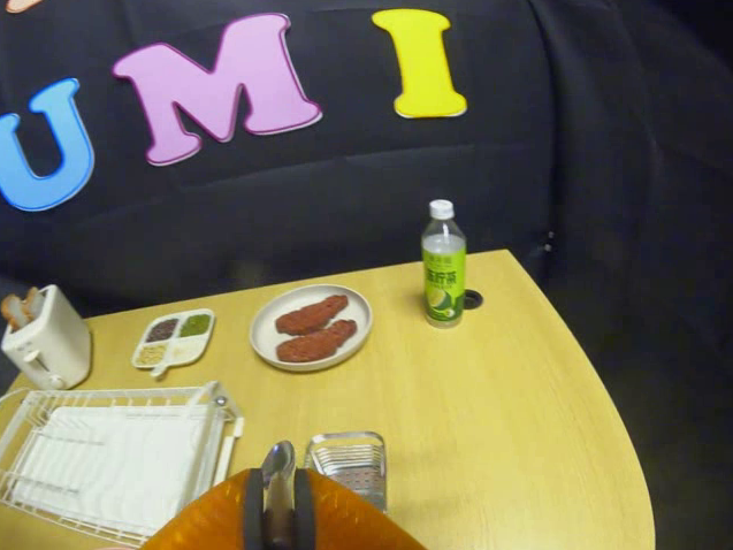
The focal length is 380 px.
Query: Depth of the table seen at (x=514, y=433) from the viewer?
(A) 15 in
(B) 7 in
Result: (A) 15 in
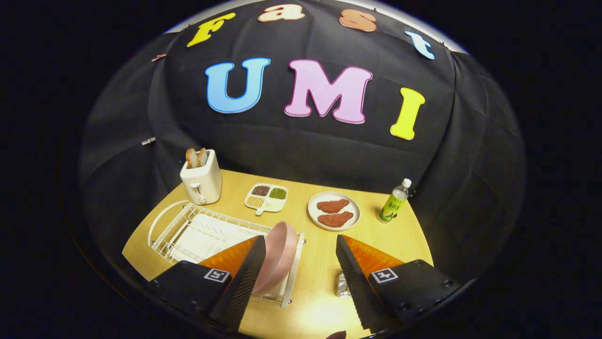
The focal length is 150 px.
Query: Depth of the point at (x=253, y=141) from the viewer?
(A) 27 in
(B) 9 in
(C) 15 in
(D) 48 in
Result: (A) 27 in
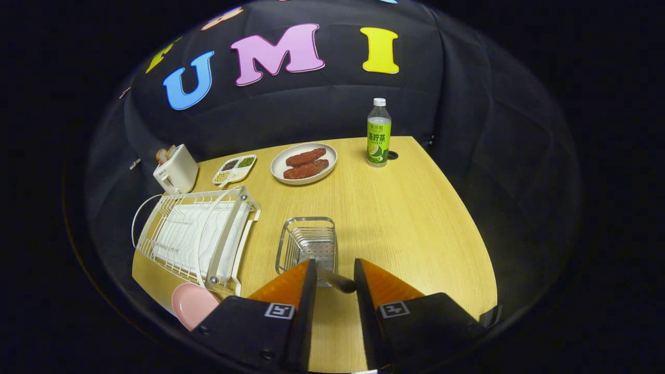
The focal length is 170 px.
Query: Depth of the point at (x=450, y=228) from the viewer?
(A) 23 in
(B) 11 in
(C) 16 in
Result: (B) 11 in
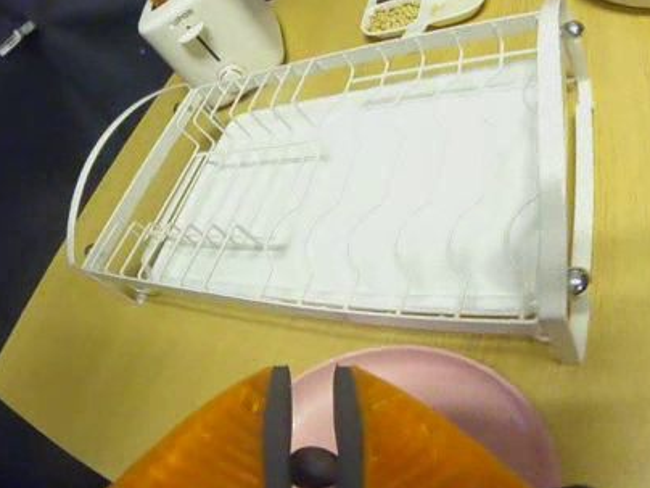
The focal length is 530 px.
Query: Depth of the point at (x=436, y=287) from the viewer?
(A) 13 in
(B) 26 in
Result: (A) 13 in
